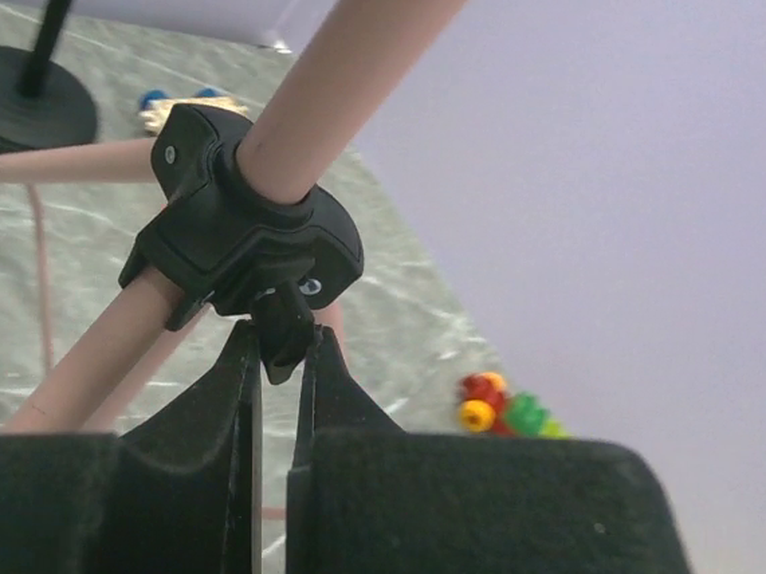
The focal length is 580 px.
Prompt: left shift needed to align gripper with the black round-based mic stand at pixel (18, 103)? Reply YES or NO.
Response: YES.

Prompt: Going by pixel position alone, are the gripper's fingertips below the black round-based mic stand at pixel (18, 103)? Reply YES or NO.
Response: YES.

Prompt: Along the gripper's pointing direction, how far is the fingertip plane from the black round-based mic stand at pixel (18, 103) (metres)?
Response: Something like 0.29 metres.

